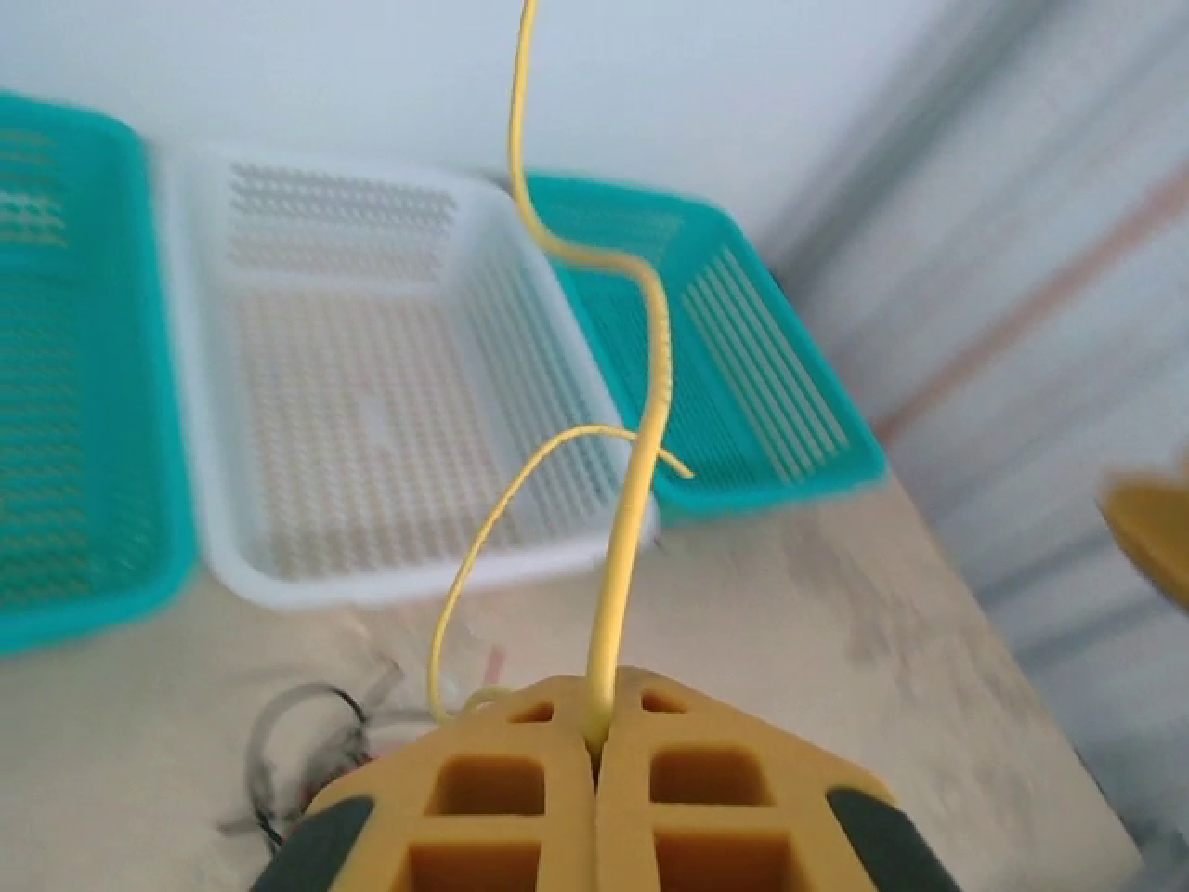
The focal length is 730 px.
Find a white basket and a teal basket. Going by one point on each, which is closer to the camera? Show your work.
White basket: pixel (381, 344), depth ≈ 58.3 cm
Teal basket: pixel (97, 534), depth ≈ 40.5 cm
Depths: 40.5 < 58.3
Closer to the camera: teal basket
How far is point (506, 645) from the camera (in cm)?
48.6
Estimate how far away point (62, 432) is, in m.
0.433
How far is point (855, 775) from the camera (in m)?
0.065
